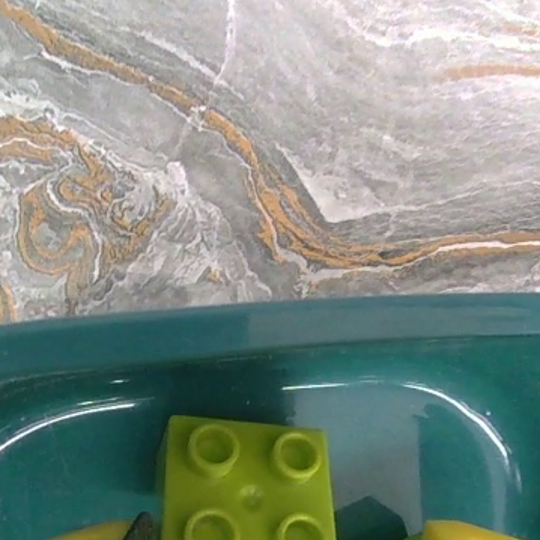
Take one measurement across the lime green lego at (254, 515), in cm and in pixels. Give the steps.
True size ≈ 3.1 cm
Edges: (163, 514), (333, 516)
Apparent size = √((333 - 163)² + (516 - 514)²) = 170 px
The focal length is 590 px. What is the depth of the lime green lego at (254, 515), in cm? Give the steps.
Depth = focal length · true size / apparent size = 590 · 3.1 / 170 = 10.8 cm
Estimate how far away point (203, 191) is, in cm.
13.2
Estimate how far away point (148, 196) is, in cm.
12.9
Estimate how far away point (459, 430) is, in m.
0.14
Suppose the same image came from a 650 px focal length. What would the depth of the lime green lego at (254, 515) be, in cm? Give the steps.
Depth = focal length · true size / apparent size = 650 · 3.1 / 170 = 11.9 cm
